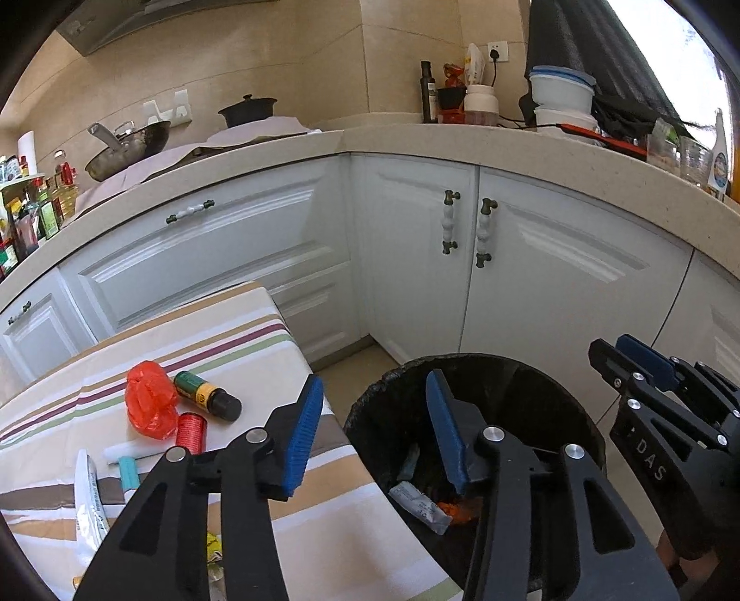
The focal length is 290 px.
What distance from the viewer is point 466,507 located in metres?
0.302

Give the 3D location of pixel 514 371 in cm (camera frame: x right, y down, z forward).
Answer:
(16.6, 7.2, 30.2)

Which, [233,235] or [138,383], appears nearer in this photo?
[138,383]

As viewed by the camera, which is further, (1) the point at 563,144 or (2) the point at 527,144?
(2) the point at 527,144

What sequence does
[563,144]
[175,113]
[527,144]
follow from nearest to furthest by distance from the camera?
1. [563,144]
2. [527,144]
3. [175,113]

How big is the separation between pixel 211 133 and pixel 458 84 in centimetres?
92.5

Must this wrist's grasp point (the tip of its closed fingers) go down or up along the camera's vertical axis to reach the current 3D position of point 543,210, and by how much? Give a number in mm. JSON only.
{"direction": "up", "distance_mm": 173}

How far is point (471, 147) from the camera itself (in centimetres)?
35.1

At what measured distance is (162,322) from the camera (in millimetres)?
303

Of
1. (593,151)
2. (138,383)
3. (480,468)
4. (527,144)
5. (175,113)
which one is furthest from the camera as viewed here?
(175,113)

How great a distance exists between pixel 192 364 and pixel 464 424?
0.262 metres

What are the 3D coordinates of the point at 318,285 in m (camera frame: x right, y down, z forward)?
(-0.161, -0.073, 0.817)

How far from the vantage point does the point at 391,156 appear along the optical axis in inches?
21.17

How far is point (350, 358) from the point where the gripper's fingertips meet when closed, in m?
0.923

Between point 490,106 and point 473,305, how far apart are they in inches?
24.55

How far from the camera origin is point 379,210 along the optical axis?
2.162 feet

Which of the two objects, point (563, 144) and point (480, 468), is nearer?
point (480, 468)

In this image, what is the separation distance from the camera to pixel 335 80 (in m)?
0.727

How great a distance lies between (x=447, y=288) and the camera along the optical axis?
22.45 inches

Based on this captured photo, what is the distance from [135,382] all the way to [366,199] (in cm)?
64.6

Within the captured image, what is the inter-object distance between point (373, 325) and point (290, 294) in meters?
0.316

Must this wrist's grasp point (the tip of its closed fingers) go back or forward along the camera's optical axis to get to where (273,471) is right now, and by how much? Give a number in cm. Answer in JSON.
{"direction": "back", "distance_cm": 6.5}

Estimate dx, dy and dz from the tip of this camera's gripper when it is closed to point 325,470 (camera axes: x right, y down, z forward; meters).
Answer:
(-0.030, 0.066, 0.025)

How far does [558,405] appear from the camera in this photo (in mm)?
265

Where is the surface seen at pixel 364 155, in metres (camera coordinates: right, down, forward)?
(-0.024, -0.376, 0.615)

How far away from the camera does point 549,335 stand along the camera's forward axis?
0.393 meters

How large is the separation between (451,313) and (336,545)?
52.6 cm
